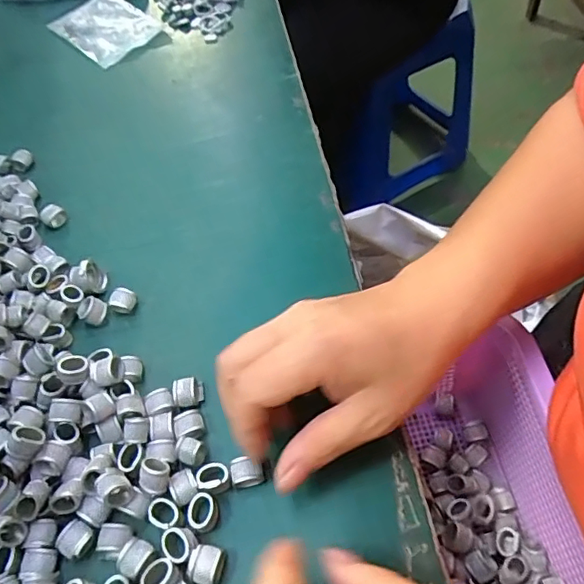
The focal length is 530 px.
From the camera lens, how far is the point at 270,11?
0.515 meters

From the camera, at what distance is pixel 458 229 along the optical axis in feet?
1.003

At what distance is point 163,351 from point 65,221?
14.5 cm

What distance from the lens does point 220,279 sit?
35.5cm

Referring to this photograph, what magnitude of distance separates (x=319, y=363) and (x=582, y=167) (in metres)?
0.186

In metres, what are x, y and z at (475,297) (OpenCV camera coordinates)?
(0.091, 0.003, 0.264)

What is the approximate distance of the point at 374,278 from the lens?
2.445 feet

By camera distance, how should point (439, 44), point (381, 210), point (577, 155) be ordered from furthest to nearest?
point (439, 44)
point (381, 210)
point (577, 155)

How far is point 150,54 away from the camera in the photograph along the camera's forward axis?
0.504m

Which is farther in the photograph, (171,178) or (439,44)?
(439,44)

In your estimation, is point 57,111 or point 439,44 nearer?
point 57,111

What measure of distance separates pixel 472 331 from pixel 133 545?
194 millimetres

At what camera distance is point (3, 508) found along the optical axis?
25.9cm

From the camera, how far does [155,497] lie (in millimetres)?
264

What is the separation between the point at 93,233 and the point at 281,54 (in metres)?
0.244

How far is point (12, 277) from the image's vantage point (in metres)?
0.337

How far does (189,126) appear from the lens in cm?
43.6

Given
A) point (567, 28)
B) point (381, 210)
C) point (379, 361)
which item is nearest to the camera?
point (379, 361)

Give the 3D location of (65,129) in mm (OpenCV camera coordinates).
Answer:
(-204, -146, 468)

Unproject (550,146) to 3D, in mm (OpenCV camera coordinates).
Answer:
(151, -85, 311)

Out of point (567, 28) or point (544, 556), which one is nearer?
point (544, 556)

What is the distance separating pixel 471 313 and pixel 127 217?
0.848 ft

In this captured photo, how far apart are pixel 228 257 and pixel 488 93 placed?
130.8 centimetres
